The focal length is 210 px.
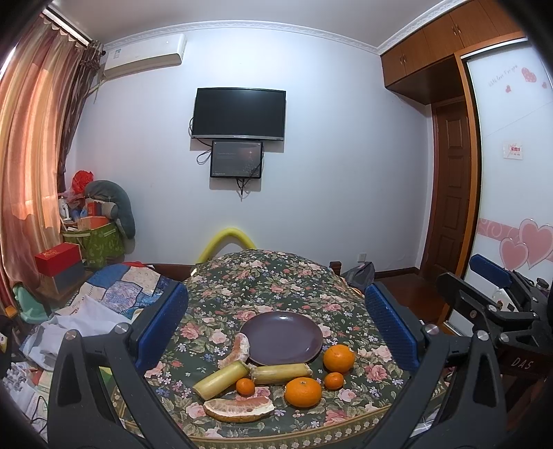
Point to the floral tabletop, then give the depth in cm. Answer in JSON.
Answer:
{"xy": [263, 276], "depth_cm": 80.9}

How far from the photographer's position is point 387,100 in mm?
1711

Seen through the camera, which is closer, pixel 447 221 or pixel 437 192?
pixel 447 221

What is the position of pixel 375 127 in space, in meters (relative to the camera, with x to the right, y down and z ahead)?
(0.951, -0.921, 1.748)

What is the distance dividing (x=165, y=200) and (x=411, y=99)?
8.994 feet

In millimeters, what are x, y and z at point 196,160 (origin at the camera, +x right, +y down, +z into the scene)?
(-643, -498, 1567)

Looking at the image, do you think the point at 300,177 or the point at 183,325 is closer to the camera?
the point at 183,325

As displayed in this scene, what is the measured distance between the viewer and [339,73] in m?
1.592

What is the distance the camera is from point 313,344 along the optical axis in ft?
1.404

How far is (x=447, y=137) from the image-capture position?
1.579 metres

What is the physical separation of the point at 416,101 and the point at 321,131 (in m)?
1.373

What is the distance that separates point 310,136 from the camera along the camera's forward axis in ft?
5.496

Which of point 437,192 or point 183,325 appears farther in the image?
point 437,192

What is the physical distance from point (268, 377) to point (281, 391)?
0.125 ft

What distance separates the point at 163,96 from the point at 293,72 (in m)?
1.152

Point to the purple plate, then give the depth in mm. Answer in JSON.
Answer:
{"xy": [283, 337], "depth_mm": 455}

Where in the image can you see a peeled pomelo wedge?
(238, 410)

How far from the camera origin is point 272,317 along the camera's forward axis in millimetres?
518

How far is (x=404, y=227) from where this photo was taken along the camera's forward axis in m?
2.024

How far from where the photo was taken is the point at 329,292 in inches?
28.63
